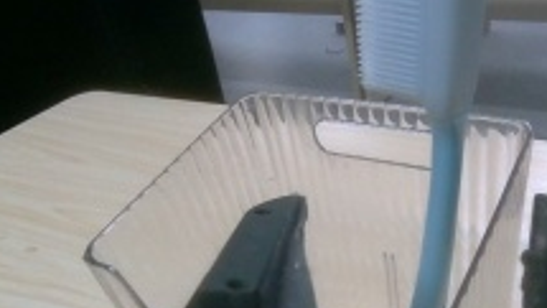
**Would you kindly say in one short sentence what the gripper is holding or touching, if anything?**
The gripper isn't clearly seen holding or touching anything.

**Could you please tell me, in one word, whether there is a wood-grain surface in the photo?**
Yes

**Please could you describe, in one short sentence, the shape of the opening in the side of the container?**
The opening is a long slot with rounded ends.

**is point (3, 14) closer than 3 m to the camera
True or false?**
true

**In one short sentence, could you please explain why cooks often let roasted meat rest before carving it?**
Resting helps the meat keep more of its juices when it is cut.

